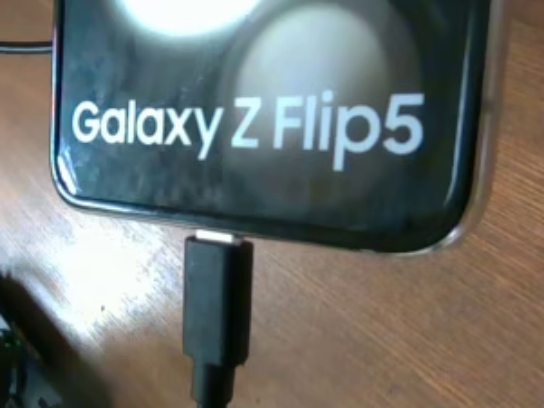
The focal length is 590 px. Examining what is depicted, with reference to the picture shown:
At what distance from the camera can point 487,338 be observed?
270 millimetres

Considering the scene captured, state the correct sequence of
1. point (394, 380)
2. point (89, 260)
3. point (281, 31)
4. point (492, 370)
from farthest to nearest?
point (89, 260) > point (394, 380) > point (492, 370) > point (281, 31)

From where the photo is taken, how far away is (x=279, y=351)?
1.056 feet

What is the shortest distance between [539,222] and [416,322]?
0.232 ft

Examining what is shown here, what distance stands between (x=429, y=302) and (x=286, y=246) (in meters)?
0.086

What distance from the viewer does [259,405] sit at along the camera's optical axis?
320mm

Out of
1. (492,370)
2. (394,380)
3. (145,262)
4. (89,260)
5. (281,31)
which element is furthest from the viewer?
(89,260)

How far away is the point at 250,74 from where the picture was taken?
0.076 meters

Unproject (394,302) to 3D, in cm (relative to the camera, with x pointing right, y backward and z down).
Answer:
(6.0, -29.6, 4.9)

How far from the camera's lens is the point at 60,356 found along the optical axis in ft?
1.350

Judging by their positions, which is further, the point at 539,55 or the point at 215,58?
the point at 539,55

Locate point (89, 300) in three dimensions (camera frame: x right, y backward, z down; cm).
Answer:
(-13.1, -40.9, 6.9)

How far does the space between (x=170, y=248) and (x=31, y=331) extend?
0.149 meters

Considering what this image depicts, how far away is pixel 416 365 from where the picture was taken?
11.13 inches

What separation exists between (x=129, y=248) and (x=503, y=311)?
241 mm

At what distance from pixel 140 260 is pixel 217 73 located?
12.96 inches

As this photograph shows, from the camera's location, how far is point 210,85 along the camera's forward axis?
0.079 m

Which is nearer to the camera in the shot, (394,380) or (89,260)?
(394,380)

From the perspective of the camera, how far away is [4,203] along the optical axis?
1.620 feet

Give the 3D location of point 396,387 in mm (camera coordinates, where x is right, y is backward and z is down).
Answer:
(59, -285, 88)

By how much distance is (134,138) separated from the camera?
8.5 centimetres

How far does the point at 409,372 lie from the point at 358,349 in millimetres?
28
